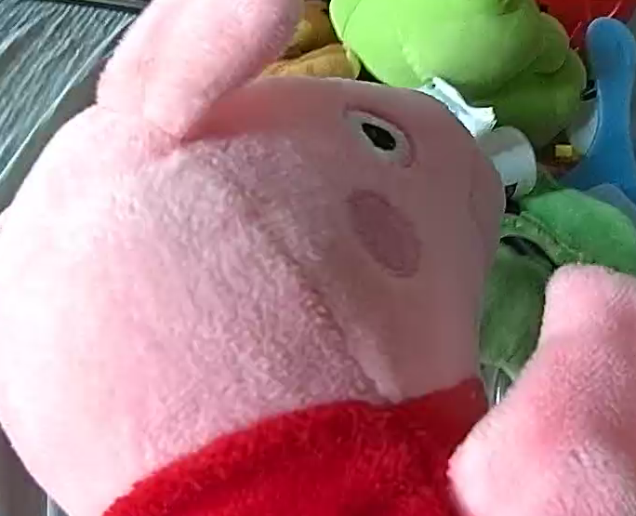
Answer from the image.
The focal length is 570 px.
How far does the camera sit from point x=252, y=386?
Roughly 7.4 cm from the viewpoint.
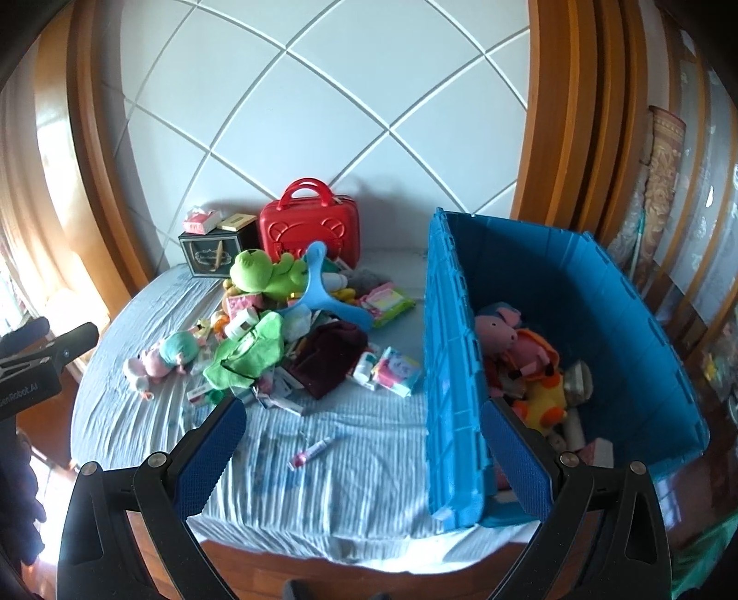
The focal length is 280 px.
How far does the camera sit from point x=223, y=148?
Roughly 72.7 cm from the viewpoint.
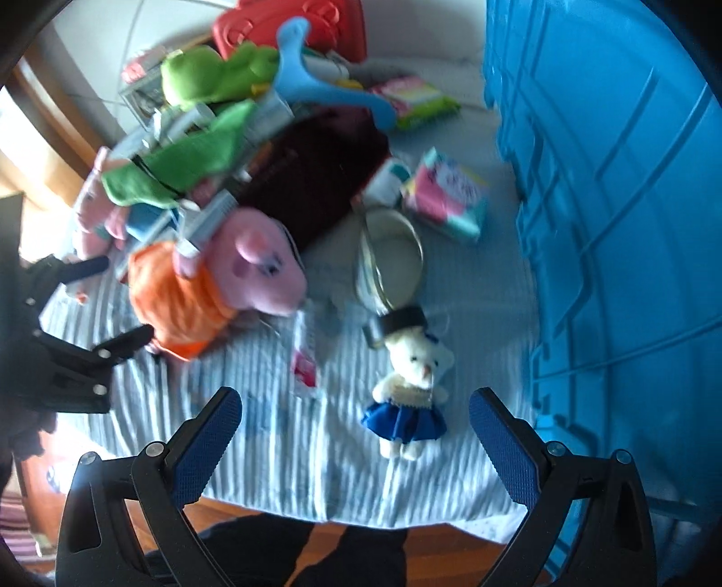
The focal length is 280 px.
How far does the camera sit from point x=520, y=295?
Roughly 24.4 cm from the viewpoint.
